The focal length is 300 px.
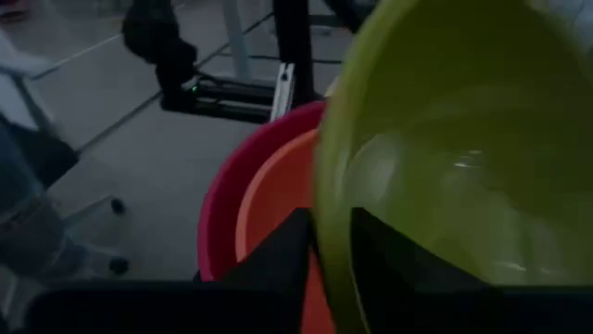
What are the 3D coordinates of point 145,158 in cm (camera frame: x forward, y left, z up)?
(192.0, 98.2, 6.7)

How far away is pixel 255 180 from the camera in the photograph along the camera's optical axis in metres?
0.250

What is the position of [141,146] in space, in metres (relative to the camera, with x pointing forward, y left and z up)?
(2.026, 1.062, 0.152)

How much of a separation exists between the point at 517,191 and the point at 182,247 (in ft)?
4.807

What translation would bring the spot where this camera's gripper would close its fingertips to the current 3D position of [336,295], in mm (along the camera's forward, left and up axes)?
(-29, 0, -15)

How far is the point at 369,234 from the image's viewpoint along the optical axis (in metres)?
0.083

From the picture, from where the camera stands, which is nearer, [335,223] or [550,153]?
[335,223]

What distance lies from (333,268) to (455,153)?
0.100 metres

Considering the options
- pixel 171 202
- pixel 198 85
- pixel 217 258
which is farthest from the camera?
pixel 171 202

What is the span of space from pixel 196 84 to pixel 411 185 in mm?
477

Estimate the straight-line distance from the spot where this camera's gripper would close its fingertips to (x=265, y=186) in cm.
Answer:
14.7

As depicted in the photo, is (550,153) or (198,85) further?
(198,85)

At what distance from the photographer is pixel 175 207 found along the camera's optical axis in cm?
159.4

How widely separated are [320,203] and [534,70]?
0.125m

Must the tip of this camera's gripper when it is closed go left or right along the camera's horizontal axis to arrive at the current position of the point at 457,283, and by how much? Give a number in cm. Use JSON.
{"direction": "right", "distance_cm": 2.0}

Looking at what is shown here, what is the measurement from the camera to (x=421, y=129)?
0.143m

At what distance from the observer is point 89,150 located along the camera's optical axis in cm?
203.7

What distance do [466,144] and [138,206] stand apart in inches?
69.33

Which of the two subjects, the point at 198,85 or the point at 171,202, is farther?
the point at 171,202

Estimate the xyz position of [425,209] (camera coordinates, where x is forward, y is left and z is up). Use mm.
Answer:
(140, -59, -19)

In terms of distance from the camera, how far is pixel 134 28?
45.1 centimetres

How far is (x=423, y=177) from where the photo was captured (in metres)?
0.142

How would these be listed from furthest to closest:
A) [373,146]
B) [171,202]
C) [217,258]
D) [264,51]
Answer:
[264,51], [171,202], [217,258], [373,146]

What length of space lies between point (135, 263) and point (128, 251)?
3.27 inches

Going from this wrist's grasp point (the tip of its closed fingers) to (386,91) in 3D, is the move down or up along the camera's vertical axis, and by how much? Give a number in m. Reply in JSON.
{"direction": "up", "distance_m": 0.051}

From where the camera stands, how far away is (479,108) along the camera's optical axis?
14.4cm

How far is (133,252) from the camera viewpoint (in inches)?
55.16
